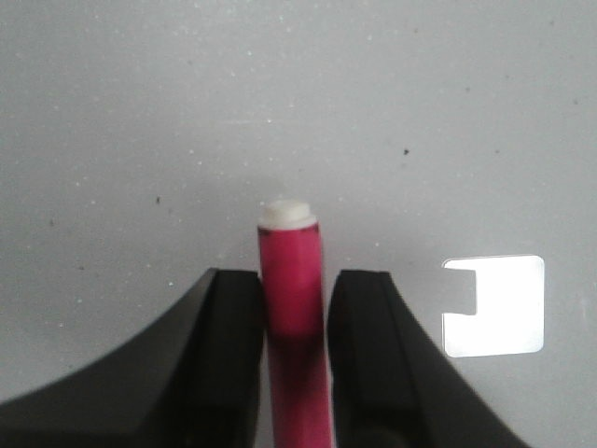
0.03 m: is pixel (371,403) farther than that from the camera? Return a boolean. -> true
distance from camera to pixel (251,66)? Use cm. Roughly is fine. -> approx. 13 cm
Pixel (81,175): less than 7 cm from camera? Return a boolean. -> false
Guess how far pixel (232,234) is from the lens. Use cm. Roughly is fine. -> approx. 13 cm
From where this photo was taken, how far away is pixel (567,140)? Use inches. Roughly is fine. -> approx. 5 in
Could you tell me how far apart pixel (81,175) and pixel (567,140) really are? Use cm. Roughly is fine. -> approx. 14 cm
